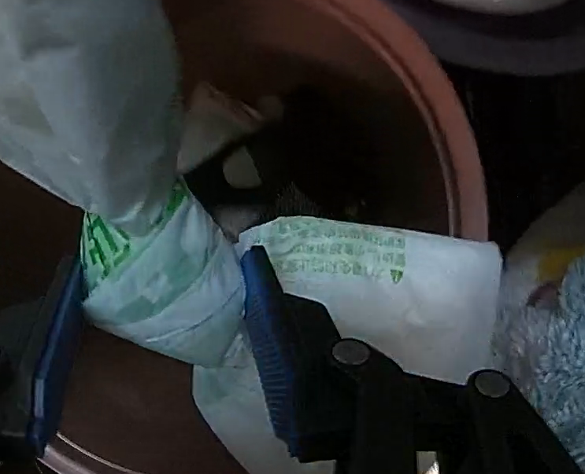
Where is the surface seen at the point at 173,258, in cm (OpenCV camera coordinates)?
(-2.7, 0.5, 10.9)

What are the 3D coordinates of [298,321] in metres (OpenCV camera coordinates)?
(0.002, 0.018, 0.100)

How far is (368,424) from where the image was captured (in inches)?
2.95

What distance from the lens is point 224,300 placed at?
11.6 cm

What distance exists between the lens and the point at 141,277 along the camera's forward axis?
108mm

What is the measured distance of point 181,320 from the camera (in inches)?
4.47

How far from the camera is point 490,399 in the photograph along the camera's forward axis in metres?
0.086

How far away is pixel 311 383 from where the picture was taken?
87mm

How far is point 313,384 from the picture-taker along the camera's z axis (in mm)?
86

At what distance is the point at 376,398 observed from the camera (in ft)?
0.265

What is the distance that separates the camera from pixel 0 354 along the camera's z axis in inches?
2.99

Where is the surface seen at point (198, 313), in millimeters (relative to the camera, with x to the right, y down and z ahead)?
(-22, 19, 114)
